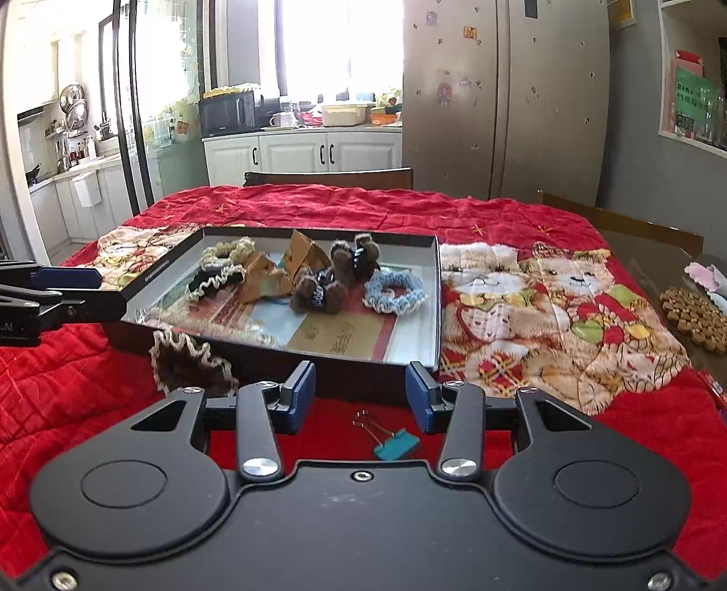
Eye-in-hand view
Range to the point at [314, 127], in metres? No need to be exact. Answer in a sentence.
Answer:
The camera sees the point at [314, 127] at a depth of 1.8 metres.
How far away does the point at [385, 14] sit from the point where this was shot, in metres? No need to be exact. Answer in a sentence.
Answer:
The camera sees the point at [385, 14] at a depth of 1.7 metres.
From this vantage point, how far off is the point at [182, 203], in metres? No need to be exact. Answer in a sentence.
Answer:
Seen from the camera, the point at [182, 203] lies at a depth of 0.7 metres.
